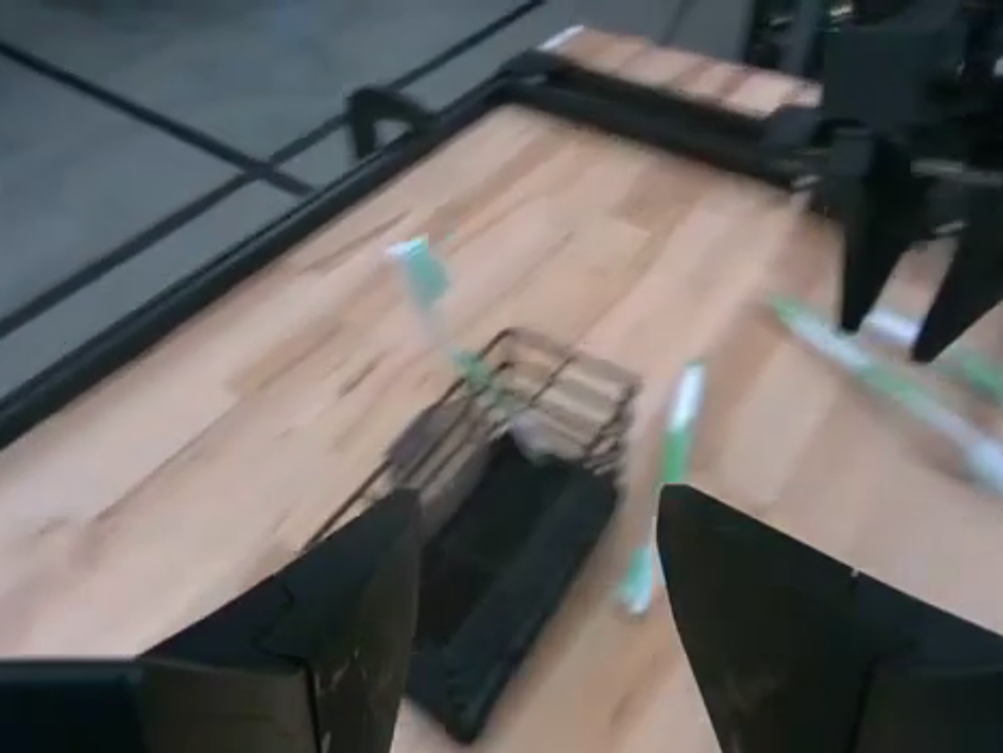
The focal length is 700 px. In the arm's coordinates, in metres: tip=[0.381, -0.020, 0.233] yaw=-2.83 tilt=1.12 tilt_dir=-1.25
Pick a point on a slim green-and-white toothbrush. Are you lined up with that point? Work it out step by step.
Slim green-and-white toothbrush: at (999, 472)
Where the gripper would land if it went straight down: below the image
Gap right in the image ~ 0.276 m
Gap up in the image ~ 0.178 m
Image right, in the arm's axes = (cos(yaw), sin(yaw)) = (cos(-2.83), sin(-2.83)) = (-0.952, -0.307)
Image up, in the arm's axes = (-sin(yaw), cos(yaw)) = (0.307, -0.952)
Move = gap right * image right + gap up * image up = 0.276 * (-0.952, -0.307) + 0.178 * (0.307, -0.952) = (-0.208, -0.254) m
Target = tip + move = (0.381, -0.020) + (-0.208, -0.254) = (0.173, -0.274) m
Distance to move = sqrt((-0.208)**2 + (-0.254)**2) = 0.328 m
Lined up (within 0.02 m)? 0.328 >= 0.02, so no
